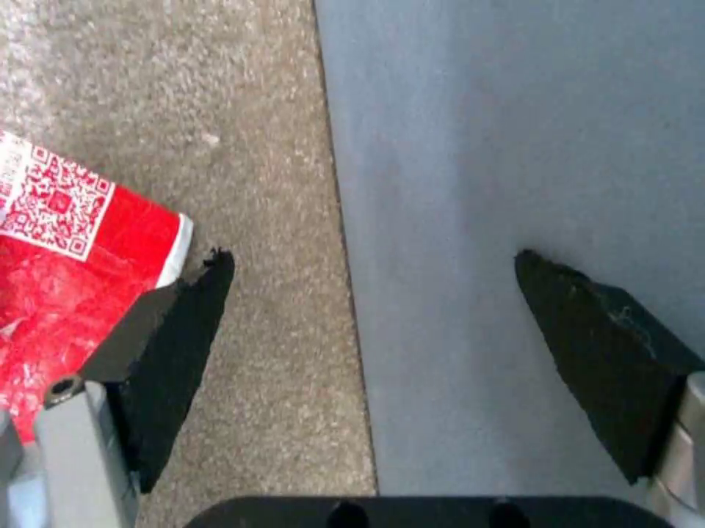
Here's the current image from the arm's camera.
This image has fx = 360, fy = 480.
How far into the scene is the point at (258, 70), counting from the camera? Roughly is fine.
I'd estimate 20cm.

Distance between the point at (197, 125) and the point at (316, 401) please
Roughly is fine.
Roughly 13cm.

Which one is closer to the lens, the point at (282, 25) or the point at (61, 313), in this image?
The point at (61, 313) is closer.

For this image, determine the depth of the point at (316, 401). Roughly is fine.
About 20cm from the camera.

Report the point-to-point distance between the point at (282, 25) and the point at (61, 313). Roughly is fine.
That's roughly 15cm.

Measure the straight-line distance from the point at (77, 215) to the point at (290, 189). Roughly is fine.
roughly 10cm

